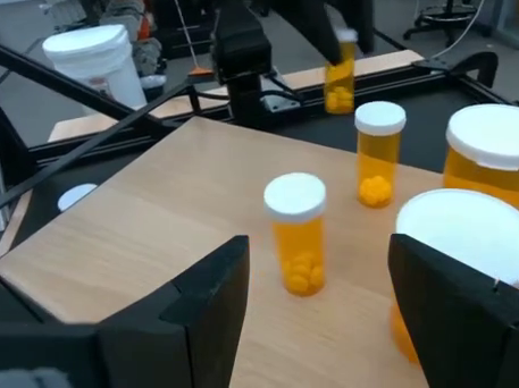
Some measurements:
Can you tell me the distance from the gripper's fingers to the white cap near (500, 134)? Give it in m.

My estimate: 0.110 metres.

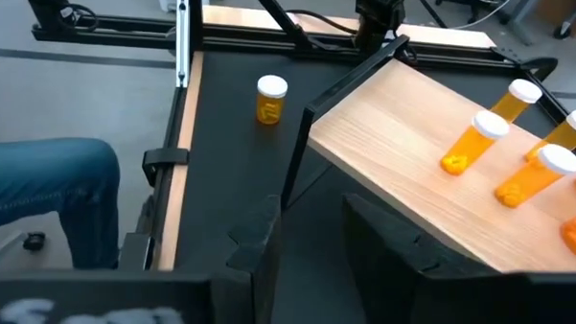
Can you tell me the distance from the gripper's fingers to the orange medicine bottle near (488, 127)? Give it in m.

My estimate: 0.216 metres.

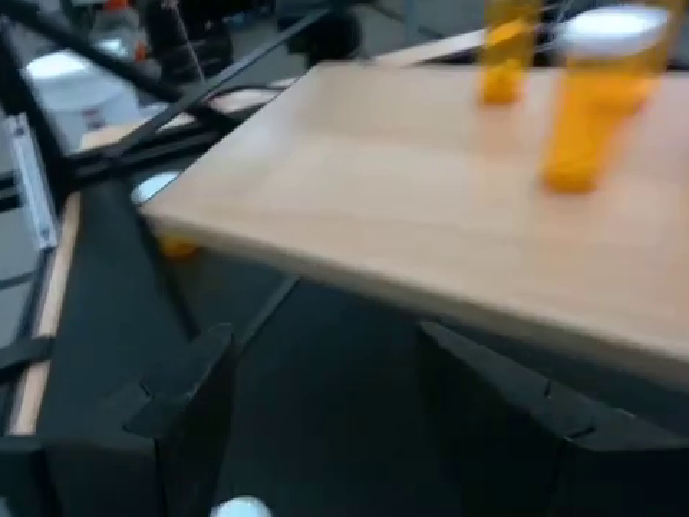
Can you tell me the distance from the gripper's fingers to the white cap near (616, 30)? Give it in m.

My estimate: 0.139 metres.

